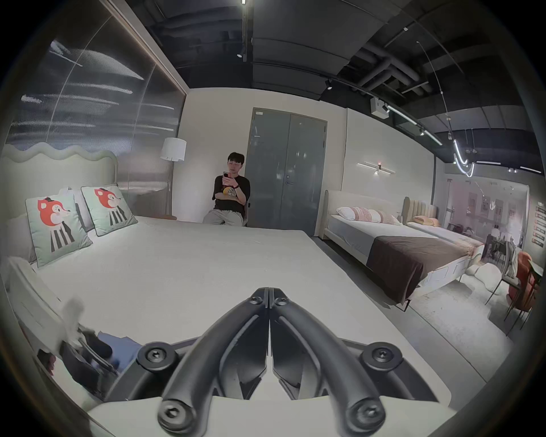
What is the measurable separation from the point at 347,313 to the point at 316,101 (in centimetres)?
344.7

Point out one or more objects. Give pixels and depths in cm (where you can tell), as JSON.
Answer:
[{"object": "blue cloth", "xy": [124, 344]}, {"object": "open bed", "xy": [183, 280], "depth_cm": 50.4}]

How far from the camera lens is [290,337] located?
0.223ft

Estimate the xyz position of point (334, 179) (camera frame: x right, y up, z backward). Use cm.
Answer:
(120.4, 78.1, -295.1)

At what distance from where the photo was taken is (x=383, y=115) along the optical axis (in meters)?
2.61

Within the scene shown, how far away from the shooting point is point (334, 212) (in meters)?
2.82

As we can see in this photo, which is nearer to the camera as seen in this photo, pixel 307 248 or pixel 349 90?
pixel 307 248

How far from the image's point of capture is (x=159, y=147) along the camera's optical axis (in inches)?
77.45

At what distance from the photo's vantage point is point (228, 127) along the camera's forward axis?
8.290ft

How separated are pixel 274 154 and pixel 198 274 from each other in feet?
8.48

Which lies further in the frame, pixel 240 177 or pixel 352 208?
pixel 352 208

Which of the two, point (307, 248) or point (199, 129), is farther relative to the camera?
point (199, 129)

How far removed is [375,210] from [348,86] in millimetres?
2832

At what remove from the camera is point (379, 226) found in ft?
7.01

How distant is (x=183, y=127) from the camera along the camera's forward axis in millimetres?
2403

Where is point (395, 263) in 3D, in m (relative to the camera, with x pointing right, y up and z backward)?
(1.124, -0.406, -1.181)

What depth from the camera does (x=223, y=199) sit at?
1.75 meters

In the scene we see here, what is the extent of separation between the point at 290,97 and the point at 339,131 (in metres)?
1.17
